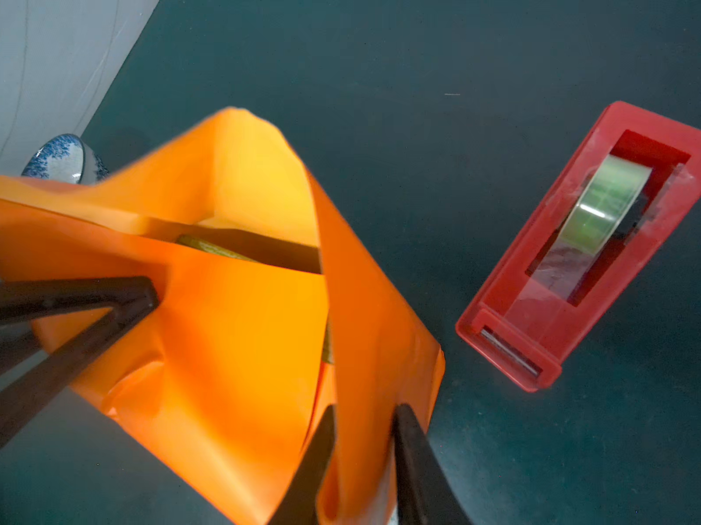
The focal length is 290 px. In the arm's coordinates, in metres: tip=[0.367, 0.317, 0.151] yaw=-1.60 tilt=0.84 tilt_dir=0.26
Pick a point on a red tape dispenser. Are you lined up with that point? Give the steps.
Red tape dispenser: pixel (548, 296)
Where the gripper would land if it went straight down: (363, 421)
Error right in the picture ≈ 0.080 m
Error up in the picture ≈ 0.047 m
Picture right, in the arm's axes = (cos(yaw), sin(yaw)) = (cos(-1.60), sin(-1.60)) = (-0.029, -1.000)
Picture up, in the arm's axes = (-sin(yaw), cos(yaw)) = (1.000, -0.029)
Move = error right × picture right + error up × picture up = 0.080 × (-0.029, -1.000) + 0.047 × (1.000, -0.029) = (0.045, -0.081) m
New position = tip + move = (0.367, 0.317) + (0.045, -0.081) = (0.412, 0.236) m
Distance to move = √(0.045² + (-0.081)²) = 0.093 m
Lined up (within 0.02 m)? 0.093 ≥ 0.02, so no
